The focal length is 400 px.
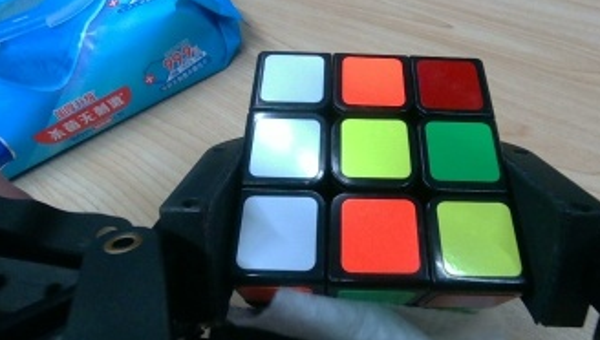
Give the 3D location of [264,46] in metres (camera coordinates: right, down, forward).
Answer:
(-0.026, -0.089, 0.285)

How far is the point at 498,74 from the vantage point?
0.730 ft

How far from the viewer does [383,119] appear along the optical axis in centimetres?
8.8

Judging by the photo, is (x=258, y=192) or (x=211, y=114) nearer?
(x=258, y=192)

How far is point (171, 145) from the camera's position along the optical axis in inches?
9.88

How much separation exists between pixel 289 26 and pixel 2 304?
0.258 meters

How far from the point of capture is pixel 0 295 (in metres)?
0.075

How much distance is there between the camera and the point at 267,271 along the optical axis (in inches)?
2.88

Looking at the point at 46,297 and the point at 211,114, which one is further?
the point at 211,114

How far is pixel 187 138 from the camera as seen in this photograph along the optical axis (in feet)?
0.826

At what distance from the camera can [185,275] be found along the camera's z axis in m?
0.070

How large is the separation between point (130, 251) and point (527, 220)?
71 millimetres

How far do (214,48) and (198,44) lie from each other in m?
0.012

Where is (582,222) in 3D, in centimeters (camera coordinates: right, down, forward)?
(4.6, 0.9, 6.2)

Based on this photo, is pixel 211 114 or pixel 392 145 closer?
pixel 392 145

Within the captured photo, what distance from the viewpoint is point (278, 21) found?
30.0cm

